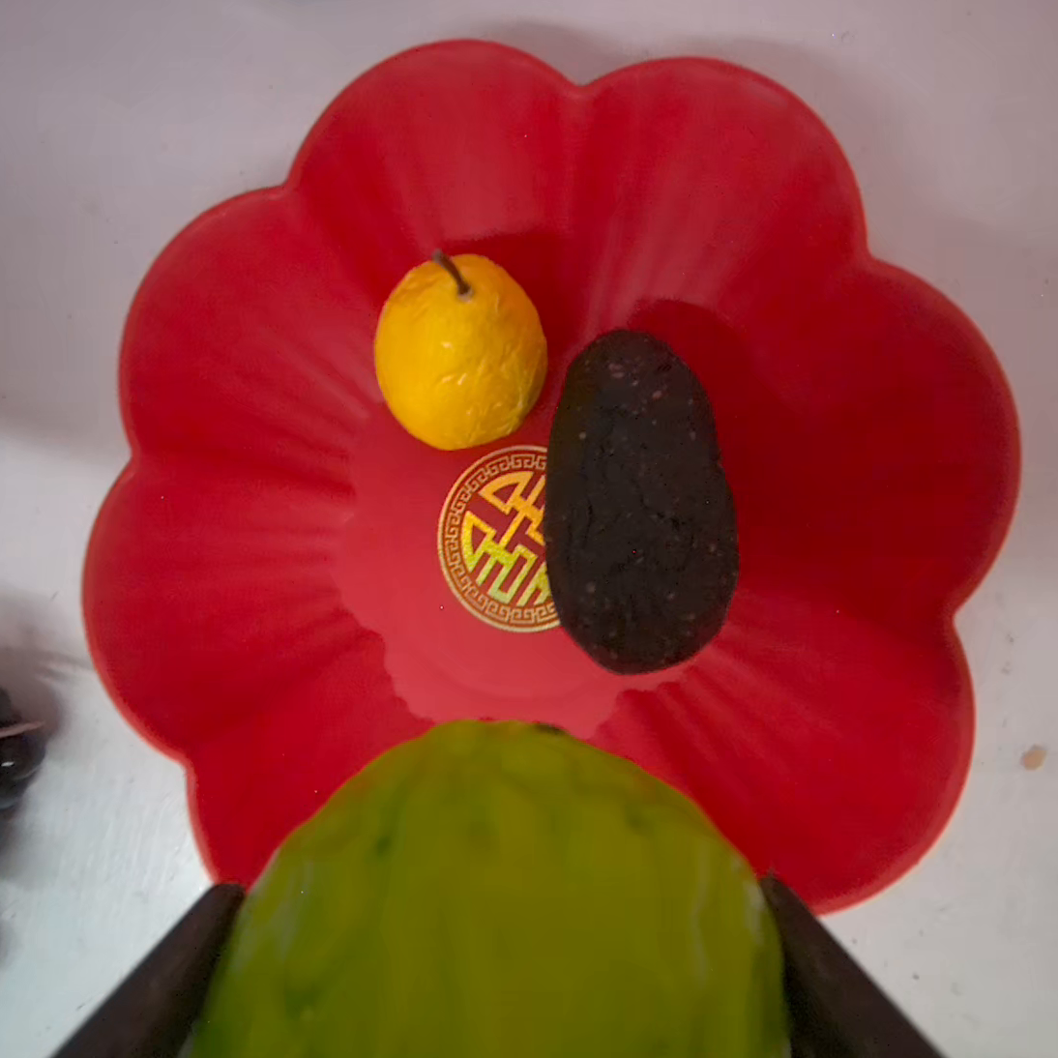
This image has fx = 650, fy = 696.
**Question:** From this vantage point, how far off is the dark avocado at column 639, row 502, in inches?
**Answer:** Approximately 6.6 in.

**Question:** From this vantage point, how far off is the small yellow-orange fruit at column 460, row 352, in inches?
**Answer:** Approximately 6.9 in.

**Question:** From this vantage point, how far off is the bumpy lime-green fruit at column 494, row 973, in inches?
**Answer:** Approximately 2.6 in.

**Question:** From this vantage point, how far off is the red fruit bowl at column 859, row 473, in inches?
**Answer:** Approximately 7.4 in.

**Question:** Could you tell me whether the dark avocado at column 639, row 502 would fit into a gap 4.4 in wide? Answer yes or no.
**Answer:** Yes.

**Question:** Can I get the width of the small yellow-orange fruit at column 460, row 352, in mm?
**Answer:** Probably around 49 mm.

